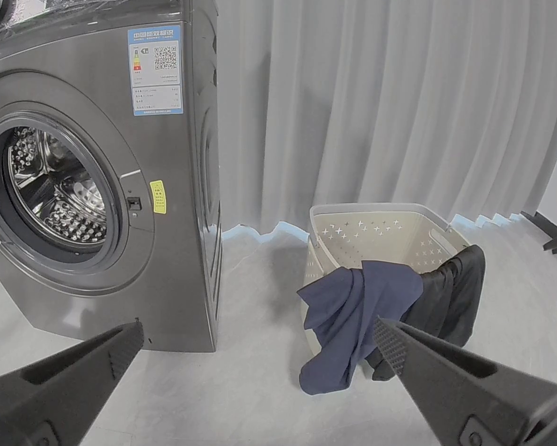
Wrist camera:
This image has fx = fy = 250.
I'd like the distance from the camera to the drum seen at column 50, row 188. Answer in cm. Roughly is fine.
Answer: 55
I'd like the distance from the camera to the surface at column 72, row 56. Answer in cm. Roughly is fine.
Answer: 21
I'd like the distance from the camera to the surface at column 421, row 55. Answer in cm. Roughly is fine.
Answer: 76
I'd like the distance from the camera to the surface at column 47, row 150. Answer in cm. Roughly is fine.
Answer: 53
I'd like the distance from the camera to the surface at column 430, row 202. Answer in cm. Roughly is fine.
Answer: 114
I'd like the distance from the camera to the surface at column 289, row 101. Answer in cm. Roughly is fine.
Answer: 84
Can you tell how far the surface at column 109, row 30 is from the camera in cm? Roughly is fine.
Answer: 20
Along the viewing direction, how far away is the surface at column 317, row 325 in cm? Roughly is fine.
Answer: 47
